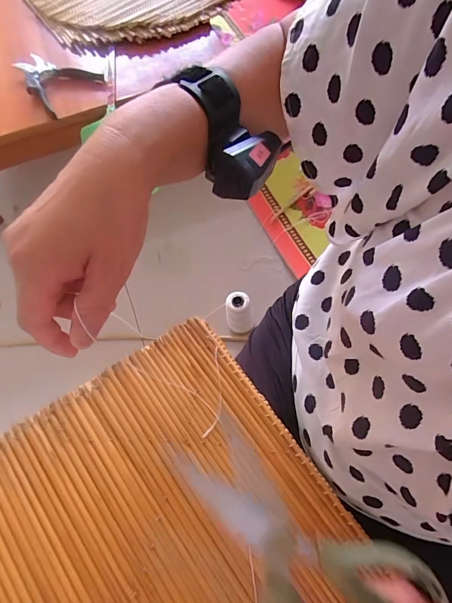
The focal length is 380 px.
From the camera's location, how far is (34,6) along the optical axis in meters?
0.91

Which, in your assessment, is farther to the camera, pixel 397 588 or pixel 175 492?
pixel 175 492

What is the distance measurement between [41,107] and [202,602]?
0.89 meters

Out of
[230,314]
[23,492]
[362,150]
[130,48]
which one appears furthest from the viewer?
[130,48]

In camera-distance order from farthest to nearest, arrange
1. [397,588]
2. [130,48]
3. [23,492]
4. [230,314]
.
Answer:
[130,48] → [230,314] → [23,492] → [397,588]

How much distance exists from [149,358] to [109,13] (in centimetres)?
86.7

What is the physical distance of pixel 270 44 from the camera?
30.6cm

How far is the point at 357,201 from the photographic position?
0.28 m

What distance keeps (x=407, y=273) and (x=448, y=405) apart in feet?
0.29

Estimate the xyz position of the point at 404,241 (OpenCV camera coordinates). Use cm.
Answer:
(11.1, -3.7, 23.3)

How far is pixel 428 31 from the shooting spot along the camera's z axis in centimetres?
20.7

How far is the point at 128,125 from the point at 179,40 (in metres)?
0.75

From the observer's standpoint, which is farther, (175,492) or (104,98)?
(104,98)

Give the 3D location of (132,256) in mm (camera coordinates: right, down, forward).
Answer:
(-57, -28, 238)

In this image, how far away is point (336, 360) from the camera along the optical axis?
1.051ft

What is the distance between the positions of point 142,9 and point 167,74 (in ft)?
0.57

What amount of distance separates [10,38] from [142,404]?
35.93 inches

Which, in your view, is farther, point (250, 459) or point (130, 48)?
point (130, 48)

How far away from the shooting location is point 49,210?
217 millimetres

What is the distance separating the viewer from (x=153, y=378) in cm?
37.8

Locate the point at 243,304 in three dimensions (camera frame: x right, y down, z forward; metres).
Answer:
(0.034, 0.006, 0.722)

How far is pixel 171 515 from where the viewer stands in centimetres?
32.9

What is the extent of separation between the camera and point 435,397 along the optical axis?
0.24 meters
